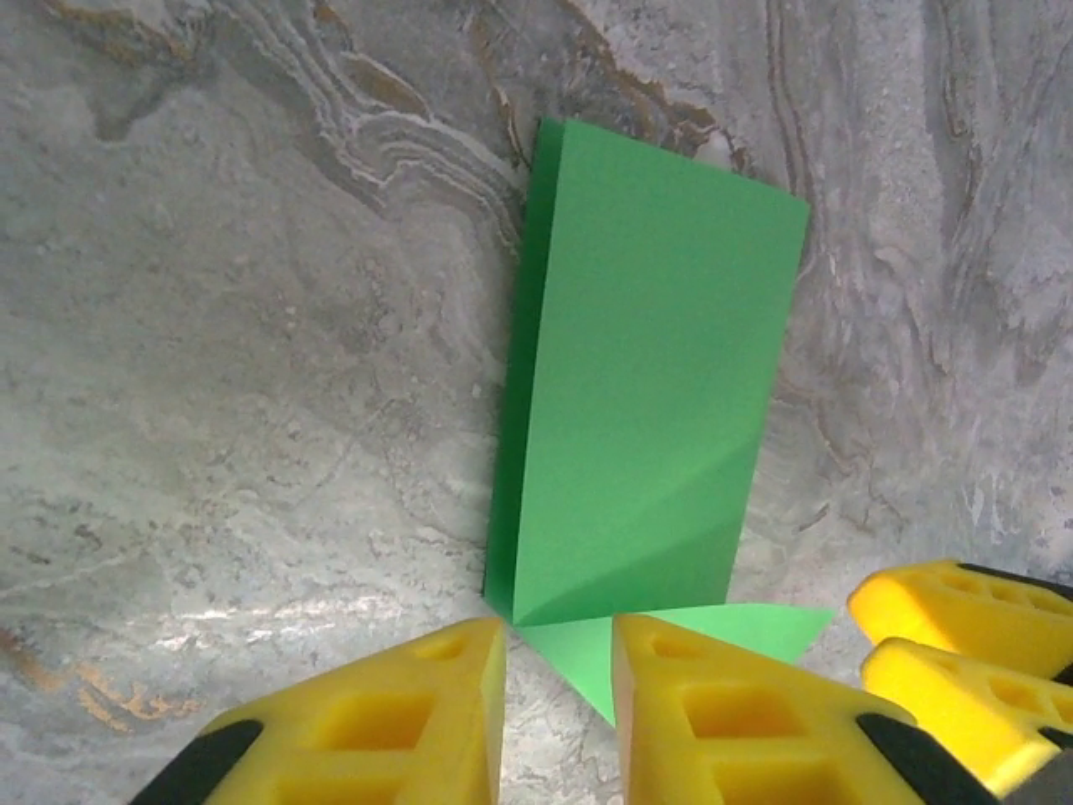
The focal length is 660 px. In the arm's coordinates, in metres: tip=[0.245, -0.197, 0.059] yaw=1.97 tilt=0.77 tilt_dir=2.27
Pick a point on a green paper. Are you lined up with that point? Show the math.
Green paper: pixel (579, 653)
Where the gripper would land if lowered straight down: (385, 542)
Offset right in the image ≈ 0.043 m
Offset up in the image ≈ -0.040 m
Image right, in the arm's axes = (cos(yaw), sin(yaw)) = (cos(1.97), sin(1.97)) = (-0.389, 0.921)
Image up, in the arm's axes = (-sin(yaw), cos(yaw)) = (-0.921, -0.389)
Move = offset right × image right + offset up × image up = 0.043 × (-0.389, 0.921) + (-0.040) × (-0.921, -0.389) = (0.020, 0.055) m
New position = tip + move = (0.245, -0.197) + (0.020, 0.055) = (0.265, -0.142) m
Distance to move = √(0.020² + 0.055²) = 0.059 m
Lined up (within 0.02 m)? 0.059 ≥ 0.02, so no
